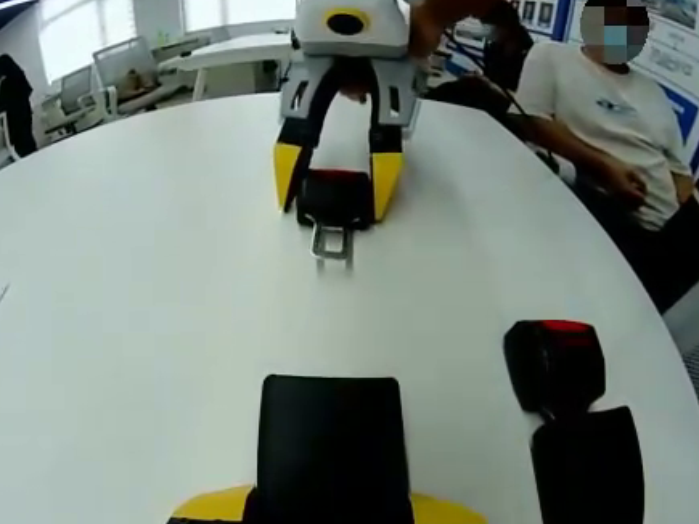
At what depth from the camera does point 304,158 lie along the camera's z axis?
0.810 ft

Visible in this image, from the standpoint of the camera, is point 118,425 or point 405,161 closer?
point 118,425

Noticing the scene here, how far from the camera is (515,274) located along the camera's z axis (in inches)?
8.59

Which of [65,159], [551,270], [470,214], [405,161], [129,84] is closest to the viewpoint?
[551,270]

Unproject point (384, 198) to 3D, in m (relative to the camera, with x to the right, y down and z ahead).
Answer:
(0.025, -0.045, 0.235)

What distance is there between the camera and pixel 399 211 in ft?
0.85

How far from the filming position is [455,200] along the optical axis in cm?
28.3

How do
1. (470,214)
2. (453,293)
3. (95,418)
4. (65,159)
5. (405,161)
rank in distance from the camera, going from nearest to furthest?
(95,418) → (453,293) → (470,214) → (405,161) → (65,159)

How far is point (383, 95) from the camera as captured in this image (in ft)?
0.76

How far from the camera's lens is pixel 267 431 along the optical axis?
0.10m

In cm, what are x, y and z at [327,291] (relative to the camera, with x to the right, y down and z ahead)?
(-1.2, 1.6, 18.9)

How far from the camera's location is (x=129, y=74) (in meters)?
1.77

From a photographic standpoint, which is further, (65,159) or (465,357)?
(65,159)

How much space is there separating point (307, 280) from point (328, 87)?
0.535 ft

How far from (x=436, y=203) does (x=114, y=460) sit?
27.7cm

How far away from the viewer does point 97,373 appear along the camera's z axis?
0.13 meters

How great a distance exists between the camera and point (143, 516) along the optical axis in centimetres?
8.8

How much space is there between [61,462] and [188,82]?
8.537 feet

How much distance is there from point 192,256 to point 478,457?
19.9cm

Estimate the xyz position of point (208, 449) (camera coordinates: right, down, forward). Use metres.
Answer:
(-0.058, 0.075, 0.116)

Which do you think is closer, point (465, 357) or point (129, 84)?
point (465, 357)

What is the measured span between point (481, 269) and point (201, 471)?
19.9cm

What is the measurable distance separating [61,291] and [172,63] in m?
2.00
